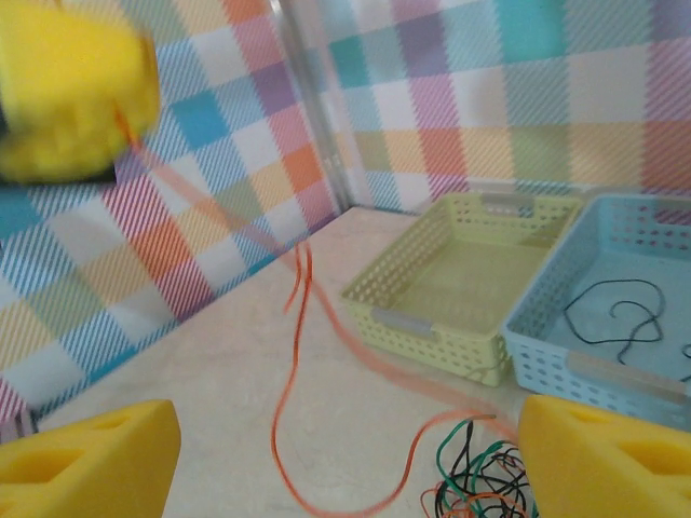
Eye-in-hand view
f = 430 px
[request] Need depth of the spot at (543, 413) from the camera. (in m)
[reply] About 0.082 metres from the camera.
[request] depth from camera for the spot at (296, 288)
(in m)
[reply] Around 0.744 metres.
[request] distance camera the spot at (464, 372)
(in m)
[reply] Estimated at 0.462 metres.
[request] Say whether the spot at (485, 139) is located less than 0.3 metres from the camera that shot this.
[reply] no
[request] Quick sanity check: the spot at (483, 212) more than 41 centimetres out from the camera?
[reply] yes
